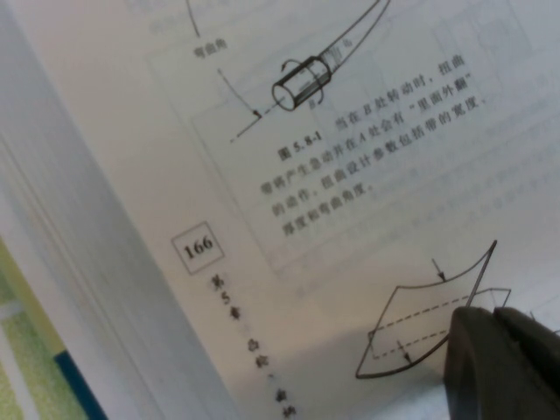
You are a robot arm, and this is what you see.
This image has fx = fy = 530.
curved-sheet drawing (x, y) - x=430, y=313
